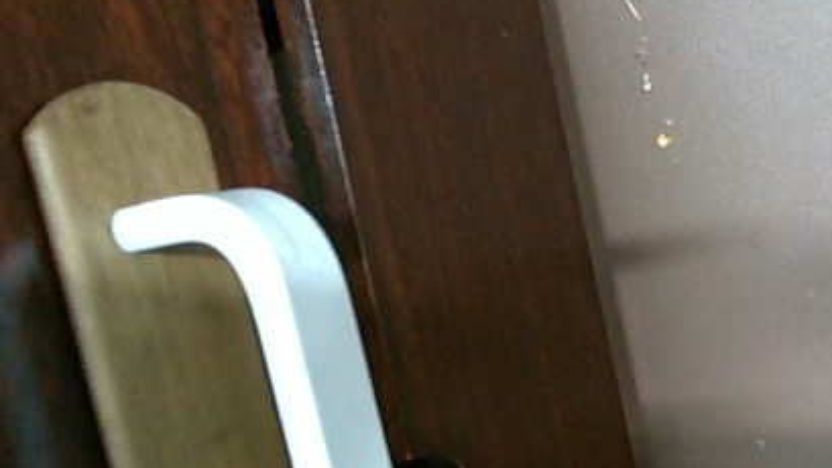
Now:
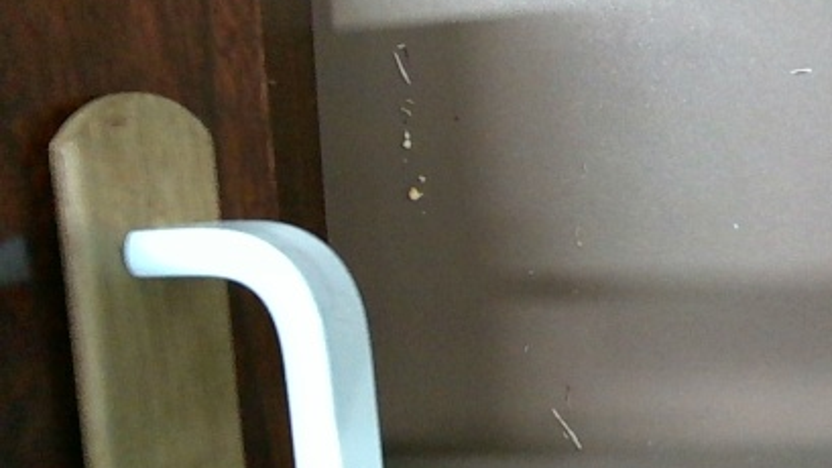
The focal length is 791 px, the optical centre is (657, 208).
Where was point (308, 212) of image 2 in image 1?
[547, 178]
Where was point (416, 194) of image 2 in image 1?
[664, 140]
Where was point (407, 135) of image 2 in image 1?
[647, 77]
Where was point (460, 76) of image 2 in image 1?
[695, 0]
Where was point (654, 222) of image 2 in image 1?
out of view
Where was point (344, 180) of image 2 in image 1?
[586, 138]
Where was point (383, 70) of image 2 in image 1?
[611, 11]
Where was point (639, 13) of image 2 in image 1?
out of view
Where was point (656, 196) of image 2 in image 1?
out of view
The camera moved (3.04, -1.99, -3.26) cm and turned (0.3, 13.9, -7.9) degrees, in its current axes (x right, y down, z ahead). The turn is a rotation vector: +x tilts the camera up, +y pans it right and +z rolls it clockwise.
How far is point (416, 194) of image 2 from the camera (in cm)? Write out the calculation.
Match in image 1: (664, 140)
Lens distortion: small
Corrected for the turn = (664, 140) rotated by (-0.3, -13.9, 7.9) degrees = (479, 131)
Parallax in x = 479 - 416 = 63 px
Pixels from centre = 479 - 657 = -178 px
Depth = (focal length * move right - pixels from centre * move ahead) / parallax = (791 * 3.04 - (-178) * (-3.26)) / 63 = (2404.64 - 580.28) / 63 = 1824.36 / 63 = 29.0 cm
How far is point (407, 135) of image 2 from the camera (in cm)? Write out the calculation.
Match in image 1: (647, 77)
Lens distortion: small
Corrected for the turn = (647, 77) rotated by (-0.3, -13.9, 7.9) degrees = (470, 64)
Parallax in y = 64 - 135 = -71 px
Pixels from centre = 64 - 208 = -144 px
Depth = (focal length * move down - pixels from centre * move ahead) / parallax = (791 * (-1.99) - (-144) * (-3.26)) / (-71) = (-1574.09 - 469.44) / (-71) = -2043.53 / (-71) = 28.8 cm
